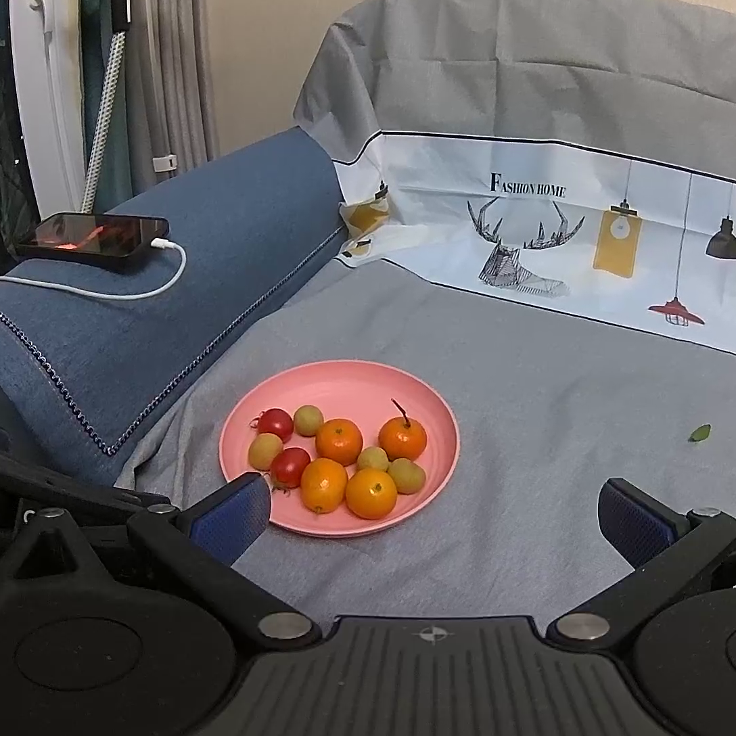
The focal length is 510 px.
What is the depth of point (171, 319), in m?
0.41
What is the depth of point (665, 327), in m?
0.60
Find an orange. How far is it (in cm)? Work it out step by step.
Position in the image: (370, 492)
Opposite edges: (371, 468), (371, 519)
Span in the image = 519 - 468 = 51 px
Actual span ≈ 3.7 cm
Distance = focal length · actual span / span in the image = 510 · 3.7 / 51 = 37.0 cm
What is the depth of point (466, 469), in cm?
41.4
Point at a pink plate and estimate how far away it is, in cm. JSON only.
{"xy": [358, 391], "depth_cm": 47.2}
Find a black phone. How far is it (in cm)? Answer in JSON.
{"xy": [88, 238], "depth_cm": 37.3}
